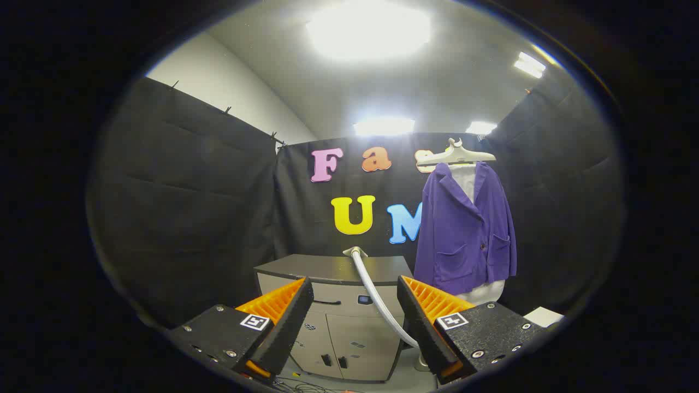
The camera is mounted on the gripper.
(1) the camera and the grey steamer hose at pixel (377, 298) less than 0.7 ft apart? Return JSON.
Solution: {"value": false}
(2) How long would a straight line from the spot at (255, 119) to the purple jacket at pixel (467, 229) be (feet)? Return JSON.
Solution: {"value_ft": 6.4}
(3) How far away from the viewer does the spot at (380, 102) sit (feet)? Return JSON.
Solution: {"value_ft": 8.1}
(4) need distance the grey cabinet at pixel (332, 270) to the spot at (380, 102)
(in feet) Return JSON.
Solution: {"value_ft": 9.5}
(5) Which has the larger distance to the camera, the spot at (307, 162) or the grey cabinet at pixel (332, 270)? Return JSON.
Solution: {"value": "spot at (307, 162)"}
(6) Find the depth of the purple jacket at pixel (467, 229). (in feet) Return JSON.
Solution: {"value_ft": 1.9}
